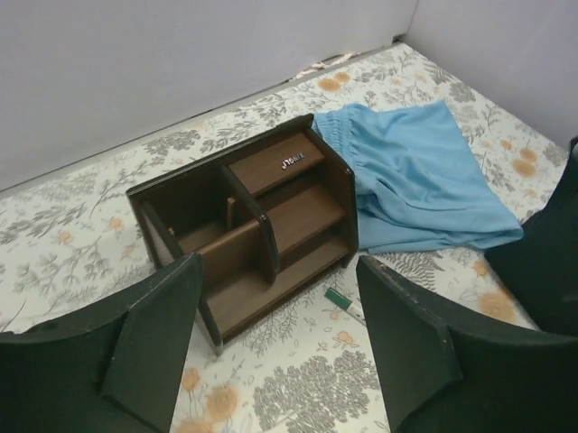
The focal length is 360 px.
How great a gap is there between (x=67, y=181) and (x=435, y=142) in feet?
1.755

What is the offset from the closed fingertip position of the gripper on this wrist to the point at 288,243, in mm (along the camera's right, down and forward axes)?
(8, 4, 193)

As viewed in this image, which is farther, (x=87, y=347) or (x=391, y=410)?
(x=391, y=410)

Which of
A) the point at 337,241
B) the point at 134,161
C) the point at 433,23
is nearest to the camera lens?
the point at 337,241

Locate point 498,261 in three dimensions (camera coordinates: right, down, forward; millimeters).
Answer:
(275, 53, 447)

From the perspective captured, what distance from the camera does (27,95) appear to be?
1.344 feet

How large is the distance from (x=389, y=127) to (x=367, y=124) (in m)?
0.080

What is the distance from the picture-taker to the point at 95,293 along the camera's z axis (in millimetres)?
381

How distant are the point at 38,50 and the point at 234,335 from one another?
0.379m

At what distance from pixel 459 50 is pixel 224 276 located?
2.256 feet

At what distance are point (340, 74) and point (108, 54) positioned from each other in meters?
0.404

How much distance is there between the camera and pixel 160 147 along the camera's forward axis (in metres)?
0.511

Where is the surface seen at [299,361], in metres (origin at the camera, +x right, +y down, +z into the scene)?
(0.018, 0.146, 0.364)

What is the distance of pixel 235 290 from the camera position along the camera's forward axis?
352mm

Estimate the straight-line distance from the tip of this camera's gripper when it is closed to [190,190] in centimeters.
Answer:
19.7

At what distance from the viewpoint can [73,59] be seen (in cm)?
41.5

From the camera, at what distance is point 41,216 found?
0.427 meters

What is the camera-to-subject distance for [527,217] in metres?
0.510

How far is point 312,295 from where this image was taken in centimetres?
40.7

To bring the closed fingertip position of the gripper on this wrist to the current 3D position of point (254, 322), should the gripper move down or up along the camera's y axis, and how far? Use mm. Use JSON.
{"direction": "down", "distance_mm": 92}

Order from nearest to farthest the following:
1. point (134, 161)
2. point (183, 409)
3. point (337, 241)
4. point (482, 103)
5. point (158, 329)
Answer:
1. point (158, 329)
2. point (183, 409)
3. point (337, 241)
4. point (134, 161)
5. point (482, 103)

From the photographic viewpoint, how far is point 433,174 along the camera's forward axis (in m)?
0.514

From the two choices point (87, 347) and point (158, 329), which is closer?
point (87, 347)

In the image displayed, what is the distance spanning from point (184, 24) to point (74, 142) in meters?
0.221

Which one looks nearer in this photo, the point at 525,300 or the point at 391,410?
the point at 391,410

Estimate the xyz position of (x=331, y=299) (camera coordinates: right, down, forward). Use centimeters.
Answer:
(5.7, 9.1, 40.6)

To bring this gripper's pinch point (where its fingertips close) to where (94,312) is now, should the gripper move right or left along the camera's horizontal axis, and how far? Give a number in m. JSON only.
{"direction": "left", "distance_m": 0.044}
